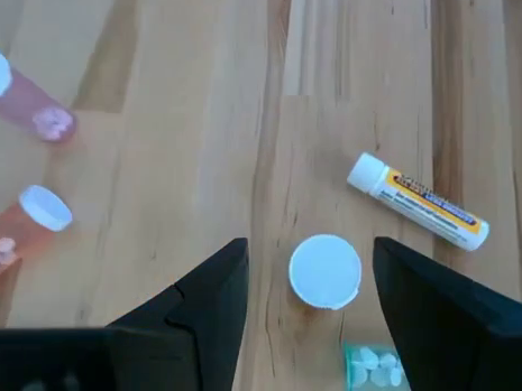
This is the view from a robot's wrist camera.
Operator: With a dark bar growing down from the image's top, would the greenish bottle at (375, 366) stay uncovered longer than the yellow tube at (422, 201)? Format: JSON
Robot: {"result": "yes"}
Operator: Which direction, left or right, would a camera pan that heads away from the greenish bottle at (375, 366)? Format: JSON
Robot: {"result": "left"}
